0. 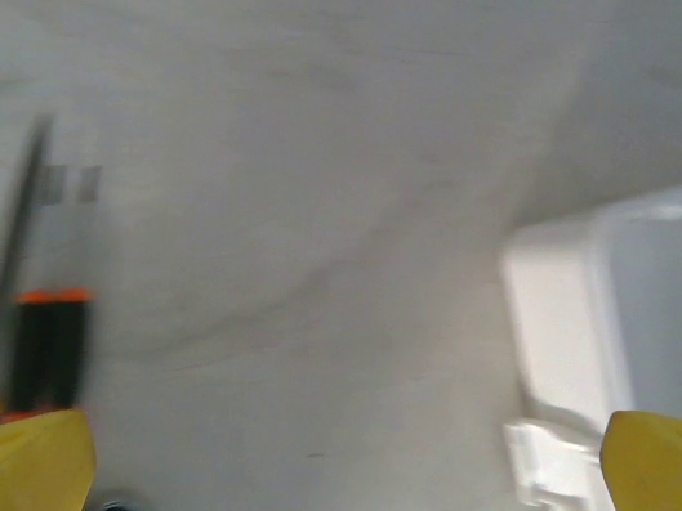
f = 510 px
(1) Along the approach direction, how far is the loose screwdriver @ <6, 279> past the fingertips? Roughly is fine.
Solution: Looking down the gripper's axis, the fingertips are behind the loose screwdriver @ <6, 279> by 106 mm.
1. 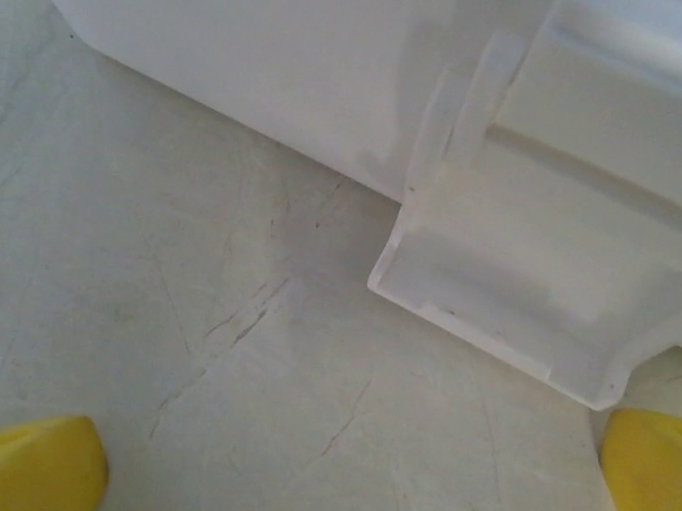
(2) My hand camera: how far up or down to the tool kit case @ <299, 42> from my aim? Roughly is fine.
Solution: The up/down move of the end effector in its own frame that lines it up with the tool kit case @ <299, 42> is 67 mm up.
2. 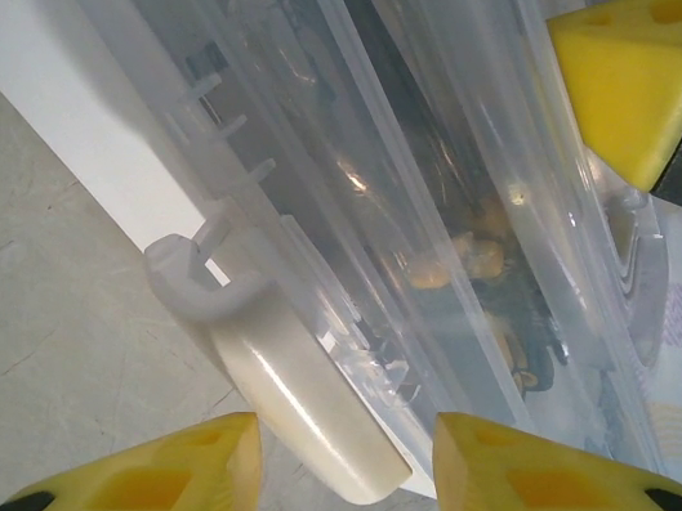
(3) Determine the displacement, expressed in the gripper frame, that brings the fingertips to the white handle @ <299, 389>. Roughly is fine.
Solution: In the tool frame, the white handle @ <299, 389> is offset from the fingertips by 8 mm left, 13 mm up and 1 mm back.
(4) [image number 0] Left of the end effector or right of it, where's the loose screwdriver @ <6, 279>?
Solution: To bring the tool in line with the loose screwdriver @ <6, 279>, nudge it left.
